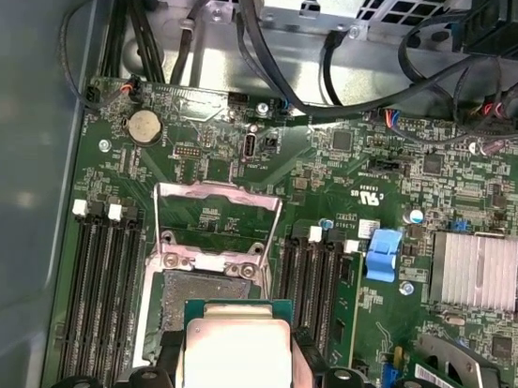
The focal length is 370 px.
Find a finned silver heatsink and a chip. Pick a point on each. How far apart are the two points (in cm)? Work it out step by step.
Finned silver heatsink: at (475, 267), depth ~ 21.5 cm
Chip: at (342, 138), depth ~ 23.2 cm
Difference in the image plane ~ 10.7 cm
Depth difference = 23.2 - 21.5 = 1.7 cm
Total distance = sqrt(difference in the image plane**2 + depth difference**2) = sqrt(10.7**2 + 1.7**2) = 10.8 cm
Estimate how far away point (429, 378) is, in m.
0.178
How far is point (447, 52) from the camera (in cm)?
25.2
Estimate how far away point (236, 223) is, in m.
0.228
